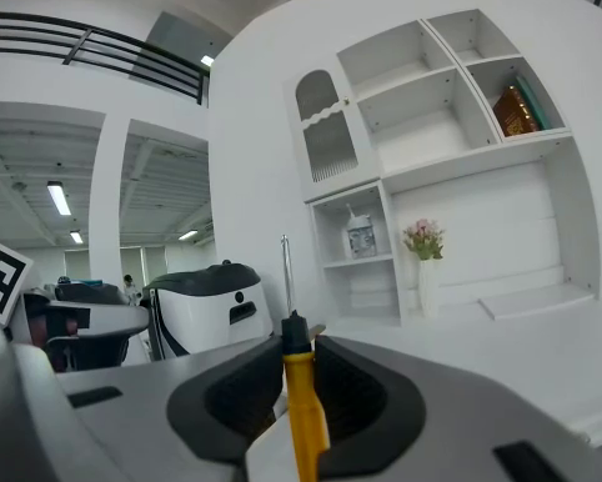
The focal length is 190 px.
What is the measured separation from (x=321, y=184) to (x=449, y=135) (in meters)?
0.595

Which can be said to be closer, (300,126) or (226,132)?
(300,126)

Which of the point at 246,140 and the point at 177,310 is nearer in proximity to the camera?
the point at 177,310

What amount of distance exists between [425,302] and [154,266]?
745.1 cm

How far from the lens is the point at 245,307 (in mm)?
850

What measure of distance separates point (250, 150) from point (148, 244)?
6.391 m

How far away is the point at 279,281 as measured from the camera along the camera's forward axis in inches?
45.28

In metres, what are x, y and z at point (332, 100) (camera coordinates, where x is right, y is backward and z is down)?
(0.128, -0.641, -0.557)

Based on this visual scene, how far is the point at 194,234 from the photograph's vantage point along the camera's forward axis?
5.305m

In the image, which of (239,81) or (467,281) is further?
(239,81)

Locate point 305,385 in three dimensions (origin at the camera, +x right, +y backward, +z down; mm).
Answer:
(3, -99, 88)

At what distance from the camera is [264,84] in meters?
1.206

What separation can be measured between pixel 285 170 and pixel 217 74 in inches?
73.61

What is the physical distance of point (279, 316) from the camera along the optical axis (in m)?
1.163

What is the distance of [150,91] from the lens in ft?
3.964

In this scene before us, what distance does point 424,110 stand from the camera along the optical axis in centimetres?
62.9

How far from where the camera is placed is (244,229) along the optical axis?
133.9cm

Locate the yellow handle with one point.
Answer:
[304,425]
